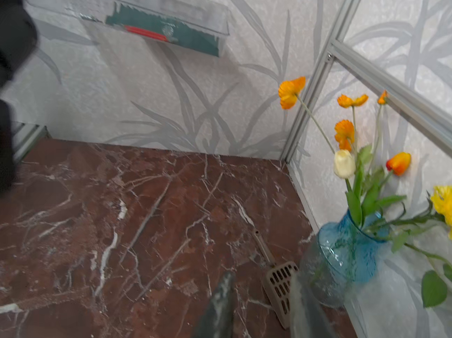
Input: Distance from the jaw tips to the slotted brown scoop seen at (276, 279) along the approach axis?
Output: About 10.2 inches.
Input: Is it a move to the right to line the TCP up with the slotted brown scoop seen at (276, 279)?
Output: yep
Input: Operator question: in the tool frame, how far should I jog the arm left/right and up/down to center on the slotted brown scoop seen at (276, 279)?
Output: Right 1.2 inches and down 14.2 inches.
